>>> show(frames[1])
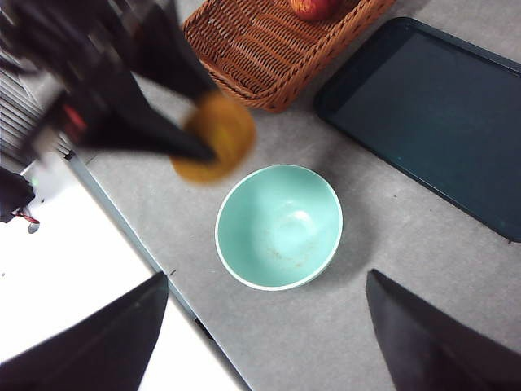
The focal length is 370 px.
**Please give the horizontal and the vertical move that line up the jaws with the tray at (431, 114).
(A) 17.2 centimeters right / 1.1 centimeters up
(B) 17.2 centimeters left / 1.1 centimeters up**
(A) 17.2 centimeters right / 1.1 centimeters up

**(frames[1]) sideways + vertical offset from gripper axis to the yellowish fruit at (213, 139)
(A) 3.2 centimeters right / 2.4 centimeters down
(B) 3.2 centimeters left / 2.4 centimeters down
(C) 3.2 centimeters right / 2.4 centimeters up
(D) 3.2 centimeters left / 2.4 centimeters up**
(D) 3.2 centimeters left / 2.4 centimeters up

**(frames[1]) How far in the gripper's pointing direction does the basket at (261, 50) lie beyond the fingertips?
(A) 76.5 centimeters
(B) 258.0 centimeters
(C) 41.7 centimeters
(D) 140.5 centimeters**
(C) 41.7 centimeters

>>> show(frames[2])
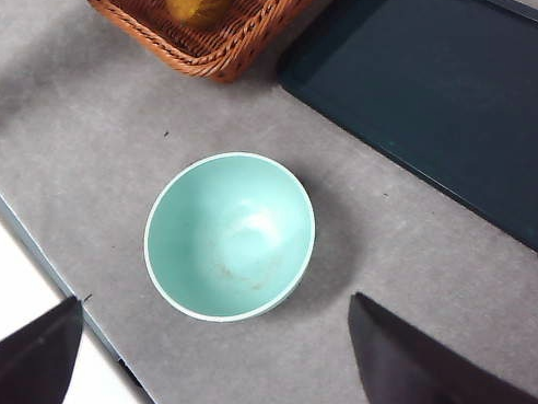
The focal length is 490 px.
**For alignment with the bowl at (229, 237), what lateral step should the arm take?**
1.0 centimeters right

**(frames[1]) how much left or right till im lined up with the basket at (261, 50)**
0.7 centimeters left

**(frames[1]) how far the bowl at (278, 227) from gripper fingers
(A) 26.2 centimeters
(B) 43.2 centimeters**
(A) 26.2 centimeters

